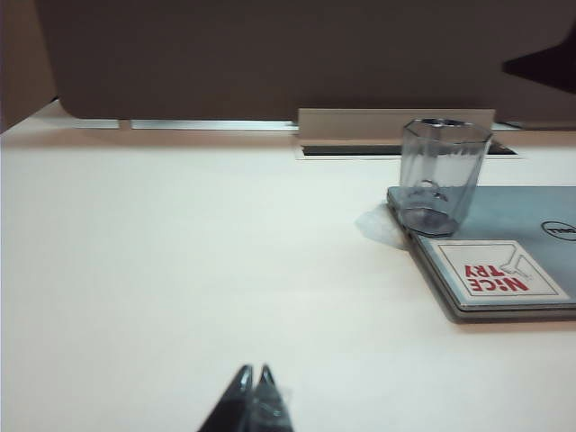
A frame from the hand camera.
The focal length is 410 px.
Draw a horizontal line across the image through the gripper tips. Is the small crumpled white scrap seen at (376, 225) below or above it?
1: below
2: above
2
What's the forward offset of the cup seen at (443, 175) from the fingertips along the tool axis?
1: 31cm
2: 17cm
1
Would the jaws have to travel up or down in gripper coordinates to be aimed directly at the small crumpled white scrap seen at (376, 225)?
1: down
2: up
1
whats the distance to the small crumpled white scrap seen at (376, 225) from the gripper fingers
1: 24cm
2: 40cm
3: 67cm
2
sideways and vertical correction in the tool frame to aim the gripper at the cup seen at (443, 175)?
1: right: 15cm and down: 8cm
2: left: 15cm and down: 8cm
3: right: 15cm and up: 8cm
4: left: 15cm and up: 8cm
1
